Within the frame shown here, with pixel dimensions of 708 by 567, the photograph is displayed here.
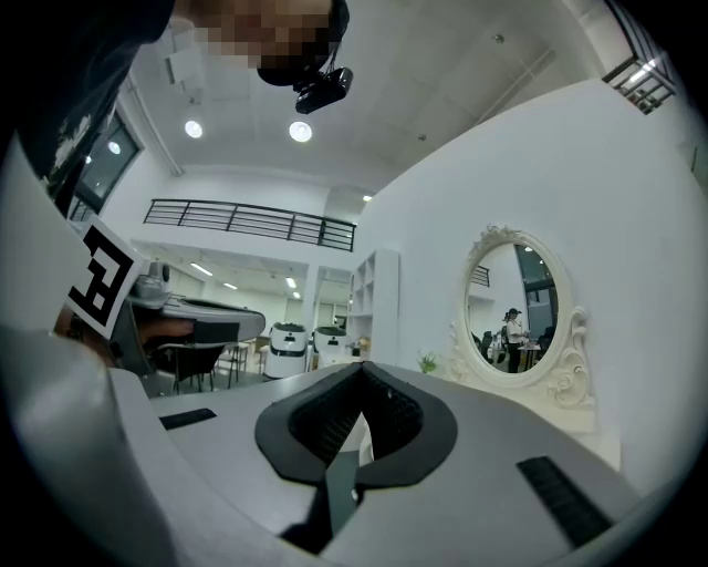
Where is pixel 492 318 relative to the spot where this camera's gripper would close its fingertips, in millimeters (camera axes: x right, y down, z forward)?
(597, 111, 509)

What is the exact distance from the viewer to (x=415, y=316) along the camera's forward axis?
1192 millimetres

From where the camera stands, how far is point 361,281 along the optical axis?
2035 mm

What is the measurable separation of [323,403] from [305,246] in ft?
12.391

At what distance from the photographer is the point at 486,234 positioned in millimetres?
643

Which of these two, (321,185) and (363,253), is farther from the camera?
(321,185)

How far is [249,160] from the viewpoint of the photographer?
3.488 meters

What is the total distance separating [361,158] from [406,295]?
4279 mm

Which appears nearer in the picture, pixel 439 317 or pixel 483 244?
pixel 483 244

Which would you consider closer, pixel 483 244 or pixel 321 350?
pixel 483 244

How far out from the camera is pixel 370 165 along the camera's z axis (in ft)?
13.382

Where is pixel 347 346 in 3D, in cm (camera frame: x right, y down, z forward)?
(-12.7, 69.7, 172.6)

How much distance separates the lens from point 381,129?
123.56 inches

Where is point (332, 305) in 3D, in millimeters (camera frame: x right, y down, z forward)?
(-884, 768, 5324)

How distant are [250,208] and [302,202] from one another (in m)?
1.333

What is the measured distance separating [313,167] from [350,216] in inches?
67.75

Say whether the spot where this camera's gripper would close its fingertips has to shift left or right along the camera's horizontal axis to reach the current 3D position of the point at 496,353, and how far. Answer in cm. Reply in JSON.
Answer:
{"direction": "right", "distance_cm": 58.9}

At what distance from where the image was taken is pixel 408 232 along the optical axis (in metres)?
1.479

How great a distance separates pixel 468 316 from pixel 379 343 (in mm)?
780

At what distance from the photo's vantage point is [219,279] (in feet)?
16.724

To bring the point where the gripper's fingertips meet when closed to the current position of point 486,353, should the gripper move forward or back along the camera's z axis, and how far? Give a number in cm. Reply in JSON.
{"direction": "forward", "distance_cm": 49.8}

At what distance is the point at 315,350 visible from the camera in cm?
239.8

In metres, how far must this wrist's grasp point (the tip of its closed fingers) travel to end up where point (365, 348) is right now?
1.779

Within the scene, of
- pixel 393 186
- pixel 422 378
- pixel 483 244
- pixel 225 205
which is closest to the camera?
pixel 422 378

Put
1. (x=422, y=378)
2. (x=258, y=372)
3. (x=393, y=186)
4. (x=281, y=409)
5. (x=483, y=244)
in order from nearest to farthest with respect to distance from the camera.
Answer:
1. (x=281, y=409)
2. (x=422, y=378)
3. (x=483, y=244)
4. (x=393, y=186)
5. (x=258, y=372)

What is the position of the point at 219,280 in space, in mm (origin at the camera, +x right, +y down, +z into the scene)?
(-5225, -25, 5149)

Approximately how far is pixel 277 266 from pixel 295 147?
311.5cm
